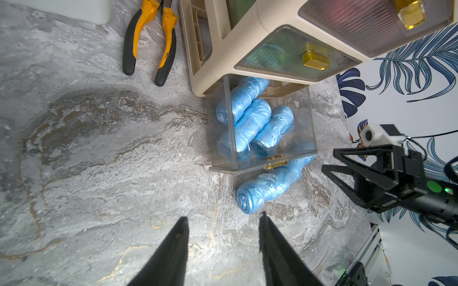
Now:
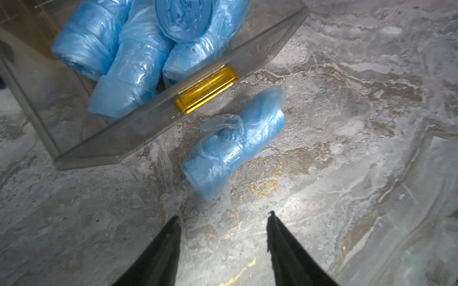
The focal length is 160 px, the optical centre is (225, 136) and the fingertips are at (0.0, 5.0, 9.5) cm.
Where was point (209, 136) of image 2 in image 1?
[263, 181]
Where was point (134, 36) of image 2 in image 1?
[254, 118]
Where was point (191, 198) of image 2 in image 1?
[231, 209]
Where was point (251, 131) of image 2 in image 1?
[279, 187]
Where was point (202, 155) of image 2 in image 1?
[258, 189]
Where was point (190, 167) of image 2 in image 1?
[251, 193]
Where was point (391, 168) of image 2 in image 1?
[312, 233]
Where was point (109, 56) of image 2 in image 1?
[238, 119]
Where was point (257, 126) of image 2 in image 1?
[282, 186]
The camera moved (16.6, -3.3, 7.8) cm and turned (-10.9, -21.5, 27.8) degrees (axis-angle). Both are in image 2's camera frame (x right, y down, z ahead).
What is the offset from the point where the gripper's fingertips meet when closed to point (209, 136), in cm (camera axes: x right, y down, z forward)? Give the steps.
Match in image 1: (263, 181)
Lens distortion: small
With the camera's turn undone = (263, 181) rotated by (10.9, 21.5, -27.8) degrees = (345, 113)
Parallax in x = 345 - 209 = 136 px
Pixels from centre = 345 - 225 = 120 px
Depth = (focal length * move right - pixels from centre * move ahead) / parallax = (160 * 16.6 - 120 * 7.8) / 136 = (2656 - 936) / 136 = 1720 / 136 = 12.6 cm
Right of the camera = (x - centre x) * depth / focal length = (209 - 225) * 12.6 / 160 = -1.3 cm
Down from the camera = (y - centre y) * depth / focal length = (136 - 136) * 12.6 / 160 = 0.0 cm
Offset = (right, down, depth) - fingertips = (-1.3, 0.0, 12.6) - (0.0, 5.0, 9.5) = (-1.3, -5.0, 3.1) cm
Between the fingers? no
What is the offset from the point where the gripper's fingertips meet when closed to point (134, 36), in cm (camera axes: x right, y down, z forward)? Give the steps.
Match in image 1: (254, 118)
Lens distortion: small
With the camera's turn undone = (254, 118) rotated by (10.9, 21.5, -27.8) degrees = (302, 52)
Parallax in x = 302 - 134 = 168 px
Pixels from centre = 302 - 225 = 77 px
Depth = (focal length * move right - pixels from centre * move ahead) / parallax = (160 * 16.6 - 77 * 7.8) / 168 = (2656 - 600.6) / 168 = 2055.4 / 168 = 12.2 cm
Right of the camera ~ -6.9 cm
Down from the camera ~ -7.1 cm
Offset = (right, down, depth) - fingertips = (-6.9, -7.1, 12.2) - (0.0, 5.0, 9.5) = (-6.9, -12.1, 2.7) cm
Between the fingers? no
